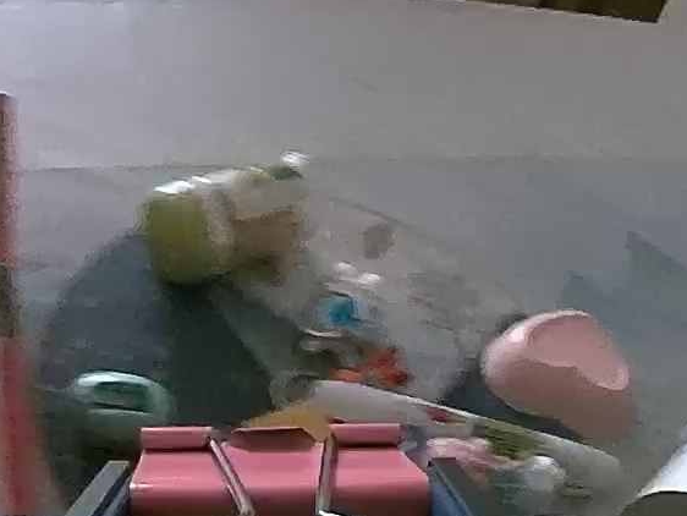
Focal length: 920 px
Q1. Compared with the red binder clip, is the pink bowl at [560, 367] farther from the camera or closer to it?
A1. Farther.

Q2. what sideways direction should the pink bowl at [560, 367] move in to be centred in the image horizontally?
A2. Left.

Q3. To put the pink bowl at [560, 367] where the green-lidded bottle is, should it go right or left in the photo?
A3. Left.

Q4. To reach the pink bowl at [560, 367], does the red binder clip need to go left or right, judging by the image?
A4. Right.

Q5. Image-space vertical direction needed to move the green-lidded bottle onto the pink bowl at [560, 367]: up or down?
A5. Down.

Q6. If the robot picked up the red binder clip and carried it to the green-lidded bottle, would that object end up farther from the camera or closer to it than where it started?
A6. Farther.

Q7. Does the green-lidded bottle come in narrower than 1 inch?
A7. No.

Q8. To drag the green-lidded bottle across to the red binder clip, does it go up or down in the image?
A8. Down.

